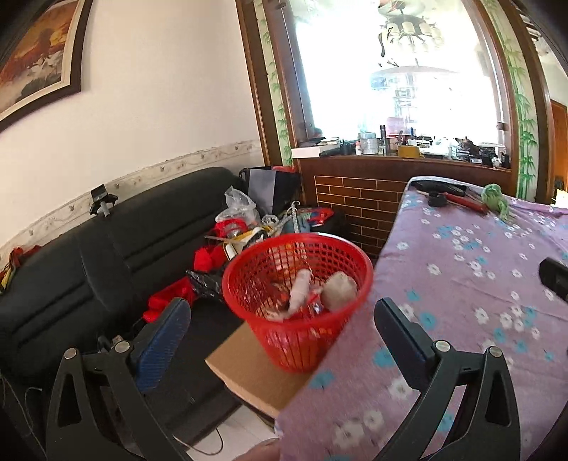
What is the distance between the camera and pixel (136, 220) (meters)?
0.851 meters
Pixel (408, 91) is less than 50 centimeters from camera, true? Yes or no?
No
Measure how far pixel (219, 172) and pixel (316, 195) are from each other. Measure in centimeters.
59.2 centimeters
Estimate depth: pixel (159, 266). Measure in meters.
0.876 meters
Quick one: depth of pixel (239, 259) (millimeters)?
333 millimeters
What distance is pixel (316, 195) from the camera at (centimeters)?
127.5 centimeters
